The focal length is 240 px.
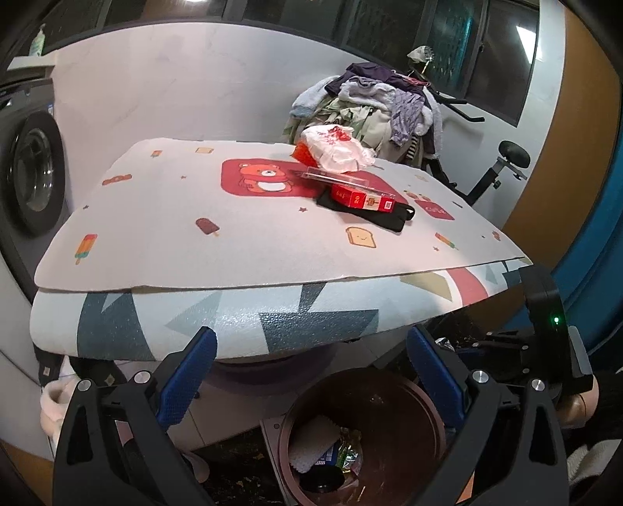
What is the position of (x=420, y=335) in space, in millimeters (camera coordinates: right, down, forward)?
(51, 35, 98)

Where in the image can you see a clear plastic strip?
(334, 177)

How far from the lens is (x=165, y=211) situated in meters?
0.27

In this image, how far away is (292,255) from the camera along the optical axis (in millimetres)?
265

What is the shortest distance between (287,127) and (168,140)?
82.0 centimetres

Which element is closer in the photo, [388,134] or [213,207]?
[213,207]

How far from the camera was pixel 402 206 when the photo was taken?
0.38 m

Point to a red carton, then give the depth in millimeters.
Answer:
[364,198], 336 millimeters

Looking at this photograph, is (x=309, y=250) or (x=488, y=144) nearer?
(x=309, y=250)

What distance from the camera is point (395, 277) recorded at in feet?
0.91

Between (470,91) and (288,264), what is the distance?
6.364 feet

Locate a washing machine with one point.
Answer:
(30, 179)

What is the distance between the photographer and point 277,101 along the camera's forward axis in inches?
42.74

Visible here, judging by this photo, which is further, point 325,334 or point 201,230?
point 201,230

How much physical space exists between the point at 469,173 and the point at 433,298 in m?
1.49

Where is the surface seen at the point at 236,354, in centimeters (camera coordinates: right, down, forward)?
(-6.0, 7.8, 17.8)

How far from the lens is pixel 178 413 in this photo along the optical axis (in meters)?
0.06

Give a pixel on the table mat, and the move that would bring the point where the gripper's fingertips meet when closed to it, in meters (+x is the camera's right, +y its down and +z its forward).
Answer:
[175,217], offset (-0.170, -0.087, 0.137)

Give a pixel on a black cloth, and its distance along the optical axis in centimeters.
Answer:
(393, 219), 36.3 centimeters

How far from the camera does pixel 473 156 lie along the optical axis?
121.6 cm

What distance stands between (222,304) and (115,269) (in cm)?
12.5

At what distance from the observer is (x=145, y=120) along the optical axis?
0.78 metres

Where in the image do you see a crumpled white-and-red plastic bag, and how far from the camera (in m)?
(334,150), 0.369 m
